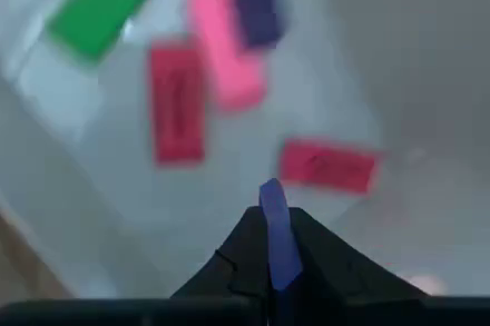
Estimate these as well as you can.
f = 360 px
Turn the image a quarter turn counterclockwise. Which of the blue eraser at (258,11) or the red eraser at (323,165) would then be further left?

the blue eraser

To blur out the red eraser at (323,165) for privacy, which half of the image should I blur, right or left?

right

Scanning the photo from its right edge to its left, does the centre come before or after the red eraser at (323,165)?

after

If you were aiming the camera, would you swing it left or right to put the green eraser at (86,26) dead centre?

left

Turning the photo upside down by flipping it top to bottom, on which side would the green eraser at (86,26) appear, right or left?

left

